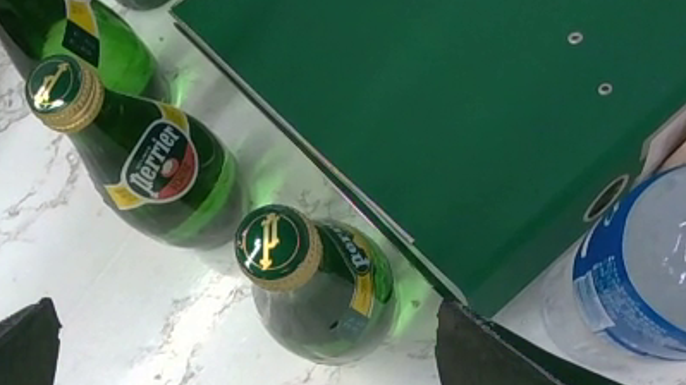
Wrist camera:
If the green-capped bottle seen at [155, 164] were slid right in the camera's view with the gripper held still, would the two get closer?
yes
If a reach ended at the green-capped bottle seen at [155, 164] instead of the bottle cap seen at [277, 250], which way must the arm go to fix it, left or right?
right
